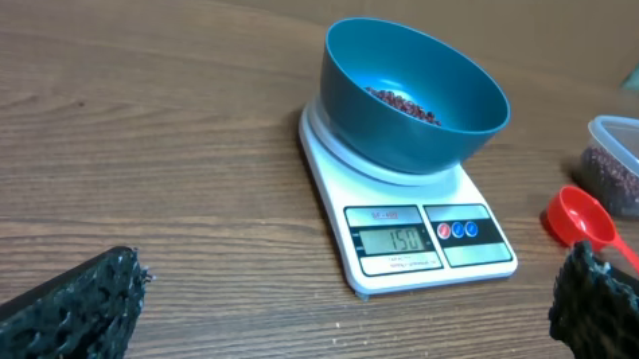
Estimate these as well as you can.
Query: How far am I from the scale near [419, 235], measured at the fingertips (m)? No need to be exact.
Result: 0.25 m
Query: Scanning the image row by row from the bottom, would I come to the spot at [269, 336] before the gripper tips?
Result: yes
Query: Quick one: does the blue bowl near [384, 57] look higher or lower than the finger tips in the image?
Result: higher
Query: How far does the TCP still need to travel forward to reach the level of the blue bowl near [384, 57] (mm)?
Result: 353 mm
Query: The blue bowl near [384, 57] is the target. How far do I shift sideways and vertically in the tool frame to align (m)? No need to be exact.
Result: right 0.03 m and down 0.07 m
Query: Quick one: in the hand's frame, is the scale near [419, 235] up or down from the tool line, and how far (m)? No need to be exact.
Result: down 0.15 m
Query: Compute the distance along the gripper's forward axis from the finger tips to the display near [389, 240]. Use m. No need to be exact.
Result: 0.18 m
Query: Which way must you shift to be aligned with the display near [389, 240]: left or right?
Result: right
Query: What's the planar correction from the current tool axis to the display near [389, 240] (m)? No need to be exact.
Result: right 0.02 m and down 0.15 m
